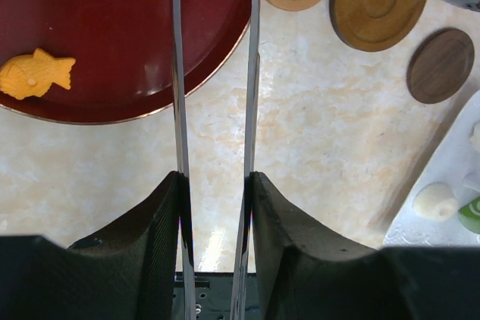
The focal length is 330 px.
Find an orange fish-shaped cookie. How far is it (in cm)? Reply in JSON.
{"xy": [27, 75], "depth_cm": 27.3}
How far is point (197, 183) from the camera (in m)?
0.380
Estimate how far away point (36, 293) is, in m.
0.031
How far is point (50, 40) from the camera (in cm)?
28.1
